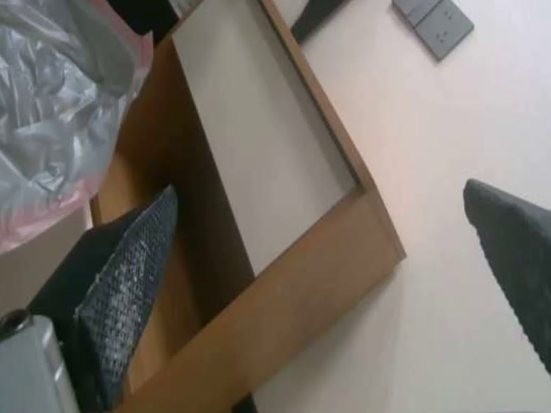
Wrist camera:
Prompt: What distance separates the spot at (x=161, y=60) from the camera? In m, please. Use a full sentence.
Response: The camera's distance to the spot at (x=161, y=60) comes out to 0.628 meters.

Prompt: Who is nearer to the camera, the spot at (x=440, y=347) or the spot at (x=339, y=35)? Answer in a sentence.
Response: In the comparison between the spot at (x=440, y=347) and the spot at (x=339, y=35), the closer to the camera is the spot at (x=440, y=347).

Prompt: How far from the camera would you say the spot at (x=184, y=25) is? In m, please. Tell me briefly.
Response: The spot at (x=184, y=25) sits 0.595 meters from the camera.

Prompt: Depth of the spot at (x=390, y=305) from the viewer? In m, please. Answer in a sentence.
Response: From the lens, the spot at (x=390, y=305) is about 0.661 meters away.

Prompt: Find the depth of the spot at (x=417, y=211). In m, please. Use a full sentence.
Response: The camera's distance to the spot at (x=417, y=211) comes out to 0.675 meters.

